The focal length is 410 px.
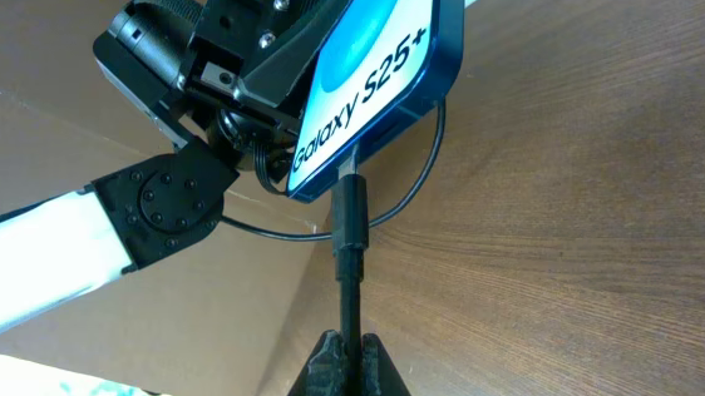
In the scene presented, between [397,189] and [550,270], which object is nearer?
[550,270]

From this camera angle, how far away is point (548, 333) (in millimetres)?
299

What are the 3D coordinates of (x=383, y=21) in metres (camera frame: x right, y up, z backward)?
(0.008, 0.046, -0.107)

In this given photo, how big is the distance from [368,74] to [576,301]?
10.49 inches

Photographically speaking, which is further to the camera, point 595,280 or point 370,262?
point 370,262

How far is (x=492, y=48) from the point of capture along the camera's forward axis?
55.0cm

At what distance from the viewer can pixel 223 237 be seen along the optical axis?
82.5cm

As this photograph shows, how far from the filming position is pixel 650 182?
0.28m

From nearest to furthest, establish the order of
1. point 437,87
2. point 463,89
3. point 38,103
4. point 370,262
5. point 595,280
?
1. point 437,87
2. point 595,280
3. point 463,89
4. point 370,262
5. point 38,103

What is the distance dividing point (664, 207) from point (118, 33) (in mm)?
363

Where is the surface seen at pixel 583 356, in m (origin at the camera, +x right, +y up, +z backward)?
(0.155, -0.106, -0.268)

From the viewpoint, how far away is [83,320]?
735 mm

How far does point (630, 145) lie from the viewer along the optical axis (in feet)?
0.99

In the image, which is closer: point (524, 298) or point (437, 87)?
point (437, 87)

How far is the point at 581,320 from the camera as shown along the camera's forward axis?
0.919 ft

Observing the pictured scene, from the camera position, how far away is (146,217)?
9.40 inches

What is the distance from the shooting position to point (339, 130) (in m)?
0.11

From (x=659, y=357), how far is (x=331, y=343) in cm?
24.0

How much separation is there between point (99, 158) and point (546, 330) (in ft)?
2.54

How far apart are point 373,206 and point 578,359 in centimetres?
44.6

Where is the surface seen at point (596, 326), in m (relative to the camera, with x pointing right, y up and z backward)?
(0.164, -0.087, -0.270)

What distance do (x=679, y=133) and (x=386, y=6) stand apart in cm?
27.0

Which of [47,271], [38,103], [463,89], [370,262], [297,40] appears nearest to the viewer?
[297,40]
